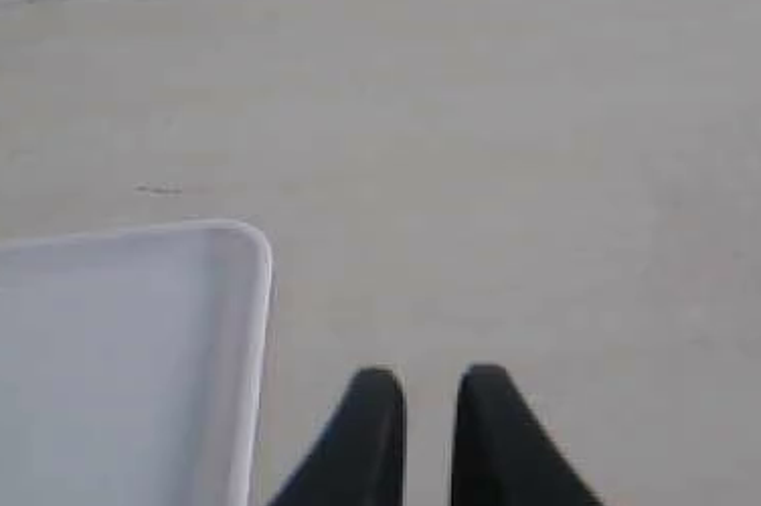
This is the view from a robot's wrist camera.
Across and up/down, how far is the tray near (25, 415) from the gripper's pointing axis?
5.8 inches to the left / 5.4 inches down
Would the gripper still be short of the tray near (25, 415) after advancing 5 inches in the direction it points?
yes
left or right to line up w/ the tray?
left
